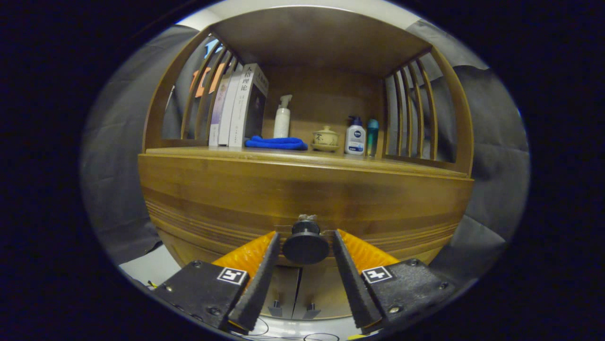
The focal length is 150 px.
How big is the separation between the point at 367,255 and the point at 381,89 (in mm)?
619

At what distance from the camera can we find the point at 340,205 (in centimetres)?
14.2

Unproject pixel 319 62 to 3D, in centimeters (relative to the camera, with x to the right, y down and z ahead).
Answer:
(4.2, -43.1, 38.1)

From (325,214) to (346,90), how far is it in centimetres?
53.1

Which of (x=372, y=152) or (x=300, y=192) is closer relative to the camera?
(x=300, y=192)

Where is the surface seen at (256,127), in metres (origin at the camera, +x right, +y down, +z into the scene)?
(-0.149, -0.153, 0.415)

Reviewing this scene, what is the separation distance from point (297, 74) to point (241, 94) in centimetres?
27.8

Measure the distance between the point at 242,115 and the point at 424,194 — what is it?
0.40m

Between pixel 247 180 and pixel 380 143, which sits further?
pixel 380 143

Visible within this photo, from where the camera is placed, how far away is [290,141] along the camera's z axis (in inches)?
14.05

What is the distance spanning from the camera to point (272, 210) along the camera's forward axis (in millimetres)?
142

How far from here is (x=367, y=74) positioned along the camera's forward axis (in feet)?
1.36

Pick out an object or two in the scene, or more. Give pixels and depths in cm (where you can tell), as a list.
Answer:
- countertop (302, 156)
- small lidded pot (325, 138): 41.4 cm
- blue cloth (276, 142): 35.2 cm
- drawer (302, 199): 14.0 cm
- pump bottle (282, 118): 42.6 cm

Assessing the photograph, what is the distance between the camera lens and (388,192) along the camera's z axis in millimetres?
140

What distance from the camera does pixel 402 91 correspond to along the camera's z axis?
365mm

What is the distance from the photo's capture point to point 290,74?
1.480 feet

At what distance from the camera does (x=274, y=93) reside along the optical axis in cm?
46.2

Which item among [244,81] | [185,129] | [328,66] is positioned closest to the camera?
[185,129]
